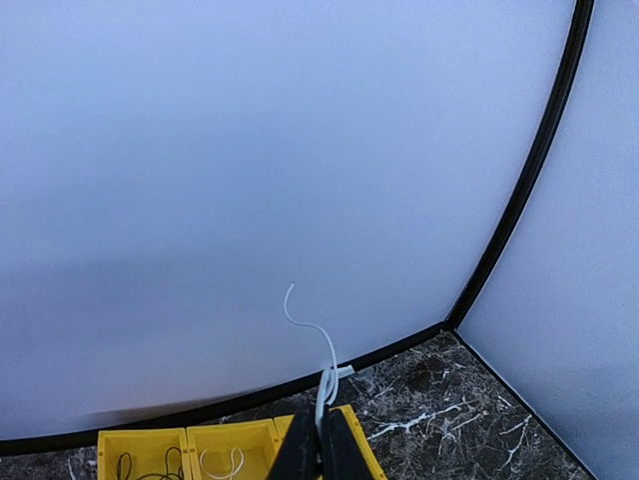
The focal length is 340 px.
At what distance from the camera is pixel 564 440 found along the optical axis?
1.786ft

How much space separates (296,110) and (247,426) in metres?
0.392

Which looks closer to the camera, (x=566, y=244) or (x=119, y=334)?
(x=119, y=334)

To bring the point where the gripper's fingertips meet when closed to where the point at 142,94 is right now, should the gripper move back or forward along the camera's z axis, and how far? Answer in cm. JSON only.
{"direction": "forward", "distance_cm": 14.5}

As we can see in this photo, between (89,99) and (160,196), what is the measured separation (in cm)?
11.2

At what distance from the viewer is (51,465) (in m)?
0.322

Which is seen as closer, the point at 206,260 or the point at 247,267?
the point at 206,260

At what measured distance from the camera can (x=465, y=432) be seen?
0.530 meters

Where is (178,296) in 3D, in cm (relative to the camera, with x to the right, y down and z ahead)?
(-15.1, 6.2, 36.8)

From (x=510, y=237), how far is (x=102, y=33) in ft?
2.649

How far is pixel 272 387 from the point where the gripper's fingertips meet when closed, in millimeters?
533

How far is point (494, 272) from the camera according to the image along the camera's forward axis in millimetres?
739

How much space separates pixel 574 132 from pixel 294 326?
2.164ft

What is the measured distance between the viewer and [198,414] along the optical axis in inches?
19.45

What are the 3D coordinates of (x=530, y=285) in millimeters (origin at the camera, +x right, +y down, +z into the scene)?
(492, 98, 655)

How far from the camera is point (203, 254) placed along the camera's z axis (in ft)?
1.168

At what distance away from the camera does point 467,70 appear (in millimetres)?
397

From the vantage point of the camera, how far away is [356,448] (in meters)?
0.070

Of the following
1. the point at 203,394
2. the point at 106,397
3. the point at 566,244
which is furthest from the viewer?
the point at 566,244

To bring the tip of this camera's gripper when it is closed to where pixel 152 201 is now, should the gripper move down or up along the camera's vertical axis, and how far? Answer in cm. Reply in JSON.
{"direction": "up", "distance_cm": 9.1}

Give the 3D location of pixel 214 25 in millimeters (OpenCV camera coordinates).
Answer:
(-79, -176, 234)

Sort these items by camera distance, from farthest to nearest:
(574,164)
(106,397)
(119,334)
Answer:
(574,164) → (106,397) → (119,334)

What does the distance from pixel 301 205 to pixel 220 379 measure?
0.998 feet

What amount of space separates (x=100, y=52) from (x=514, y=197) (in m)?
0.758

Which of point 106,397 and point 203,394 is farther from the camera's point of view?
point 203,394

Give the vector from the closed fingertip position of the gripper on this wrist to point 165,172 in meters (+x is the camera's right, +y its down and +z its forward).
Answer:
(-0.134, -0.116, 0.194)

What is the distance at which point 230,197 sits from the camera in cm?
33.6
